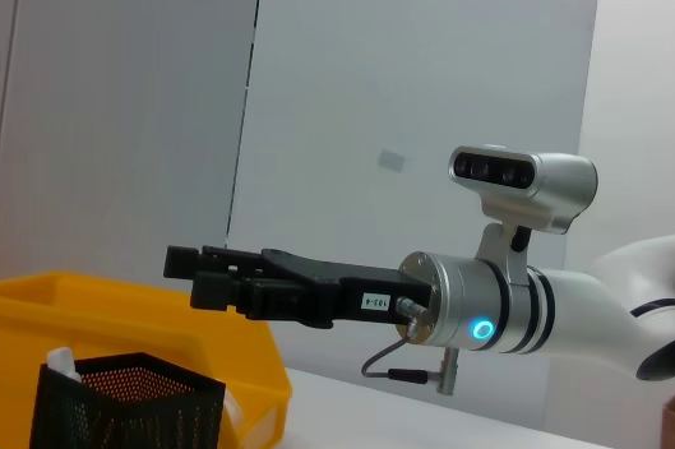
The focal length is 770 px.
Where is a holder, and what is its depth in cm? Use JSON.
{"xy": [123, 422], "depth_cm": 36.8}
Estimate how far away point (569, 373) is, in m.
2.631
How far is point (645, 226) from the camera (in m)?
2.433
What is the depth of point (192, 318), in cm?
61.9
